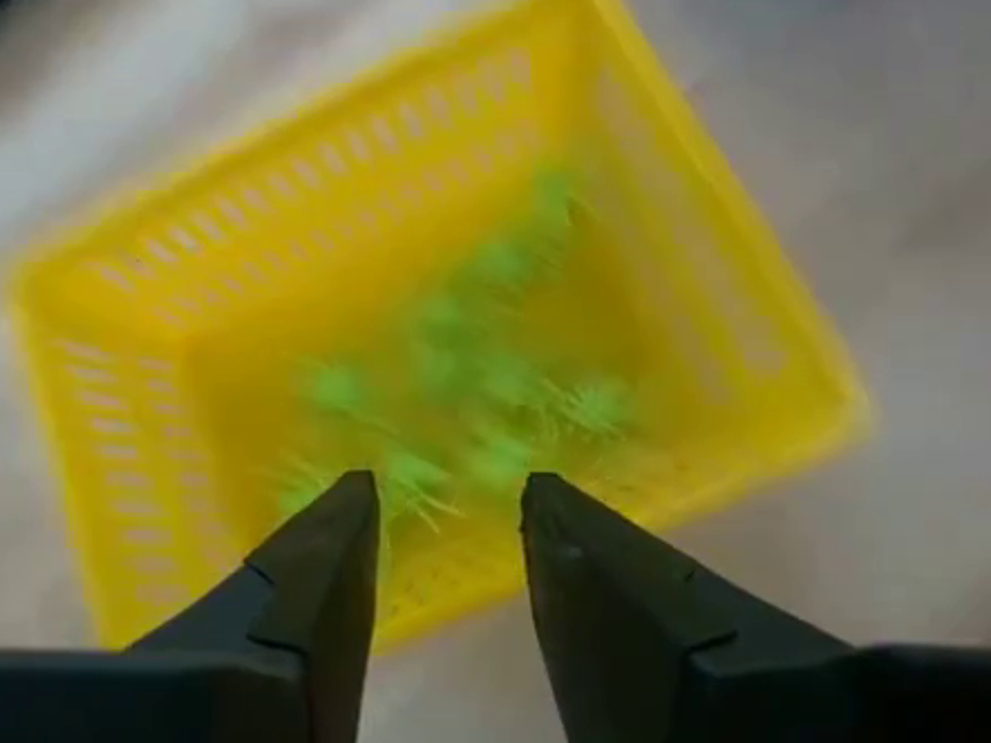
[request] What is the two-direction offset between the gripper axis and the yellow basket near (240, 265) (m)? Use signs: + is right and down.
[reply] -0.051, -0.019
[request] If the gripper moves 0.05 metres in the direction it points, is it still short of the yellow basket near (240, 265), or not? Yes or no?
[reply] Yes.
